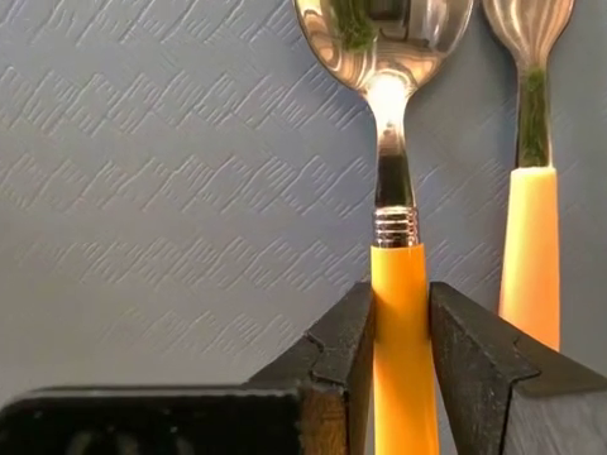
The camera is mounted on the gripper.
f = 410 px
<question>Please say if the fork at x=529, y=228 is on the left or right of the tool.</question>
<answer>Hmm, right.</answer>
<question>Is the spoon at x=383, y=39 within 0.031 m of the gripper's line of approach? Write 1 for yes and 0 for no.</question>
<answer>0</answer>
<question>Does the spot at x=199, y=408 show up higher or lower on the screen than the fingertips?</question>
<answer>In the photo, the spot at x=199, y=408 appears lower than the fingertips.</answer>
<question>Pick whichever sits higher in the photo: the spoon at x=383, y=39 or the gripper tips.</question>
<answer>In the photo, the spoon at x=383, y=39 appears higher than the gripper tips.</answer>
